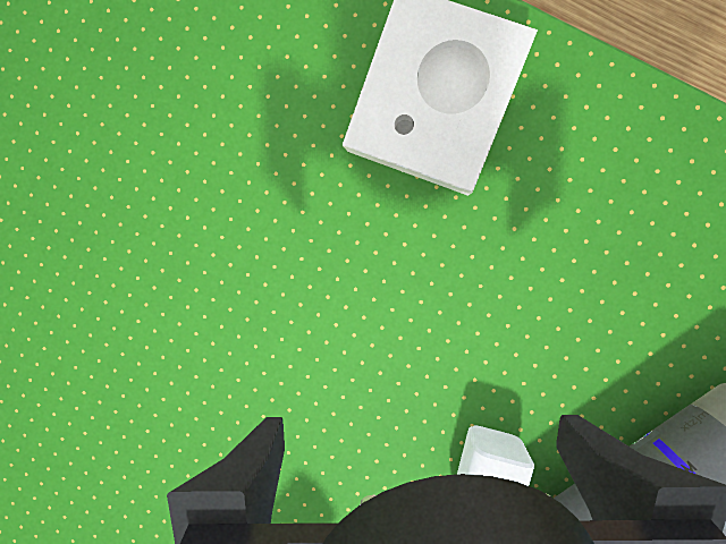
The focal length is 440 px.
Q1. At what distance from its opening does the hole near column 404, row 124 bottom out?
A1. 1.0 cm

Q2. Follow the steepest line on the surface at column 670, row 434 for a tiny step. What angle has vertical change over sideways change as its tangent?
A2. 88 degrees

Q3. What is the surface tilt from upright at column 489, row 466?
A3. 87 degrees

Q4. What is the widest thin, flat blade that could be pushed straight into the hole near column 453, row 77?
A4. 3.2 cm

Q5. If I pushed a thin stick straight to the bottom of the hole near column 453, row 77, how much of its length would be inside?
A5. 0.8 cm

